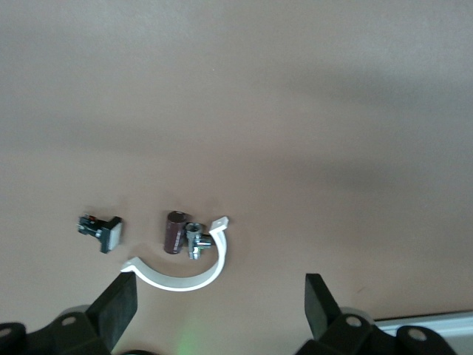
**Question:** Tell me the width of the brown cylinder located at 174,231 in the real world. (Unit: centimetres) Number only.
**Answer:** 2.8

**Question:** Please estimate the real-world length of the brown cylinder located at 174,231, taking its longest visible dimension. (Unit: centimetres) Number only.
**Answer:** 6.7

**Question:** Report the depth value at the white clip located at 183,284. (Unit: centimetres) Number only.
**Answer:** 48.4

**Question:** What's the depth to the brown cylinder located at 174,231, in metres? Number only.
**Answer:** 0.418

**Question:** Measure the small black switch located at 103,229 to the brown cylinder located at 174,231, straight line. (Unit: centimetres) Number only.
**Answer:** 10.7

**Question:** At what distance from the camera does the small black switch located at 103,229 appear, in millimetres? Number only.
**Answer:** 422

